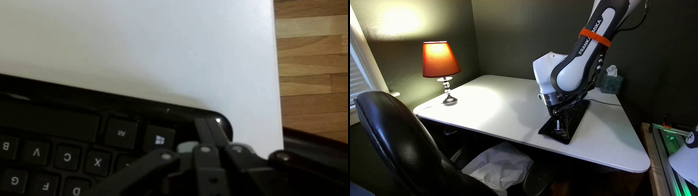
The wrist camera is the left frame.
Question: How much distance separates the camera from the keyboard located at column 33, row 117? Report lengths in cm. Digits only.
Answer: 16.7

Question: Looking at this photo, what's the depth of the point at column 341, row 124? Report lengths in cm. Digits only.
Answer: 92.7

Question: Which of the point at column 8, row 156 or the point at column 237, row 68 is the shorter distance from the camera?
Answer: point at column 8, row 156

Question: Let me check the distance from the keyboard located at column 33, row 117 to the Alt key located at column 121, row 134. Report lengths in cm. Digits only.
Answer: 5.6

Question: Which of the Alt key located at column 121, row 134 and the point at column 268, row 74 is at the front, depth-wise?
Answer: Alt key located at column 121, row 134

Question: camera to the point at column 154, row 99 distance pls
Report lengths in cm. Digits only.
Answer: 18.9

